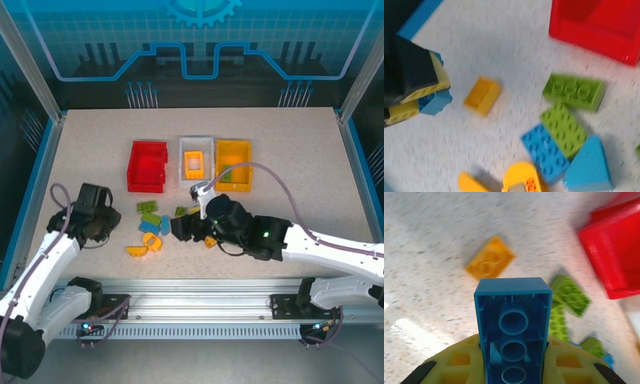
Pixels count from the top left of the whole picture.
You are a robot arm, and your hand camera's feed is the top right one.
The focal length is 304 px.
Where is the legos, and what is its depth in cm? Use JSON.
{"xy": [566, 131], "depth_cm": 32.5}
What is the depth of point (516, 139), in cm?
37.4
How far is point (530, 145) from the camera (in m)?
0.335
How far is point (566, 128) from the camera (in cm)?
32.8
